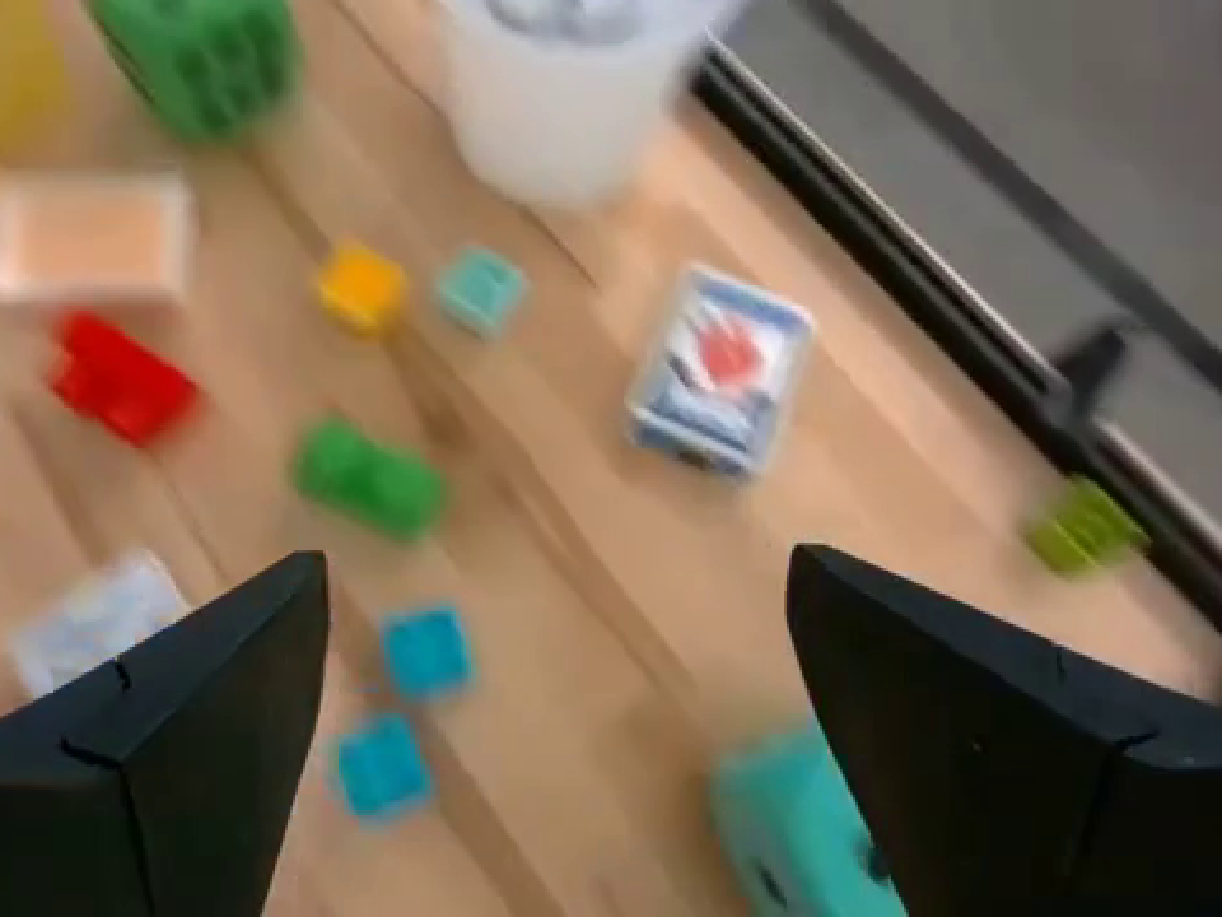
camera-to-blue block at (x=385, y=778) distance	320 millimeters
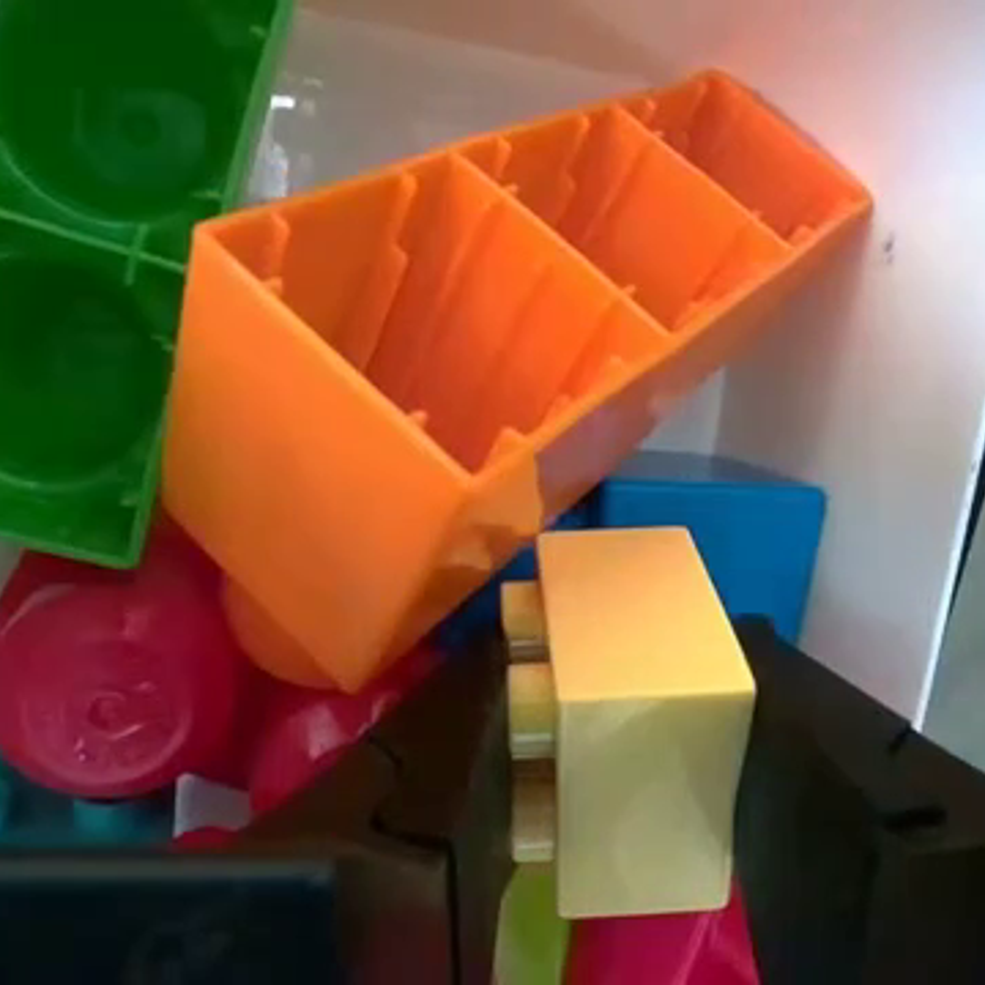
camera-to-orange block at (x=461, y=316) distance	85 millimeters
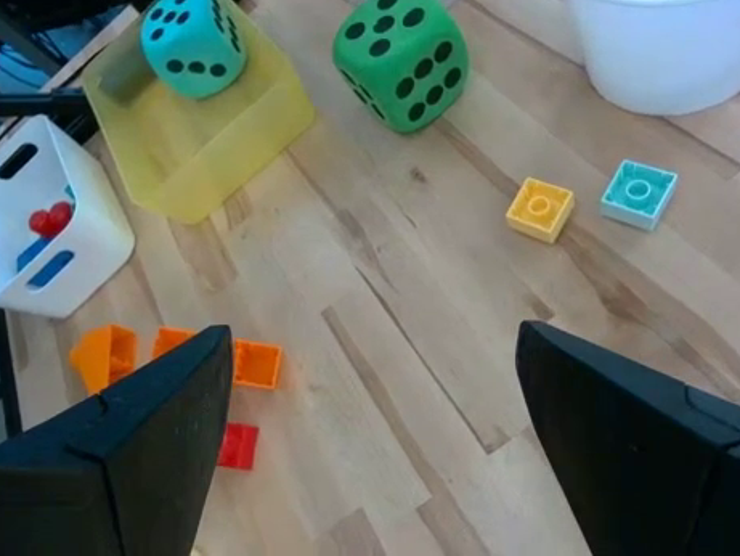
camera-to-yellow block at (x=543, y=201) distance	343 millimeters
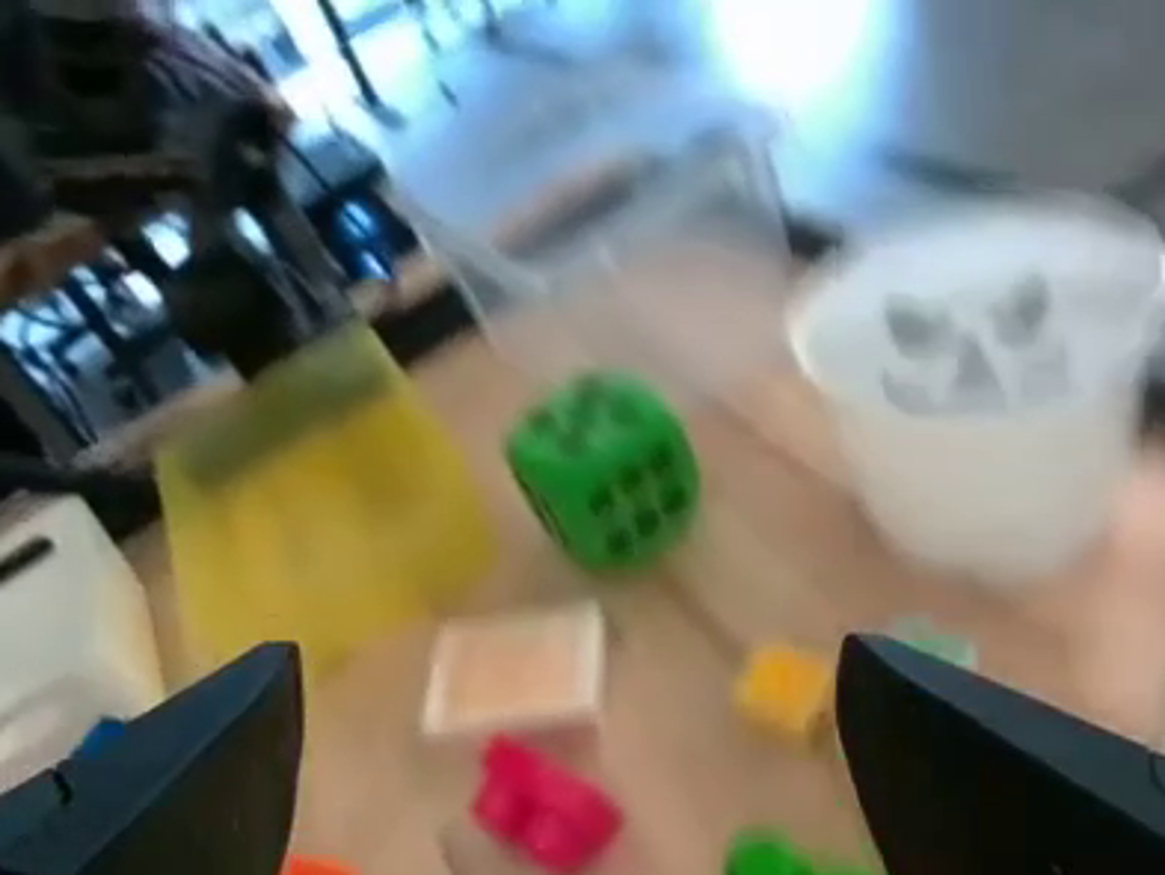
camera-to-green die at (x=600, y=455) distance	489 millimeters
